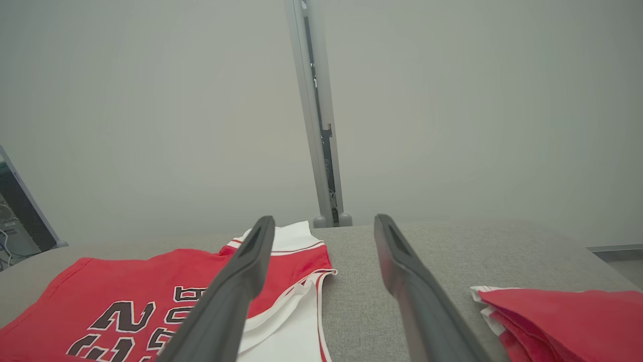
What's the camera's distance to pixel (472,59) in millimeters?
535
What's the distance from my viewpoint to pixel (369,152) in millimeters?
649
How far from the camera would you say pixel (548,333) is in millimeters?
161
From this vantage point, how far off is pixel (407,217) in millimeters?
709
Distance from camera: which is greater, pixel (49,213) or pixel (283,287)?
pixel (49,213)
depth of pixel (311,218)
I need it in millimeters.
745
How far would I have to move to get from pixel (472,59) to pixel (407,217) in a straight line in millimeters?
413
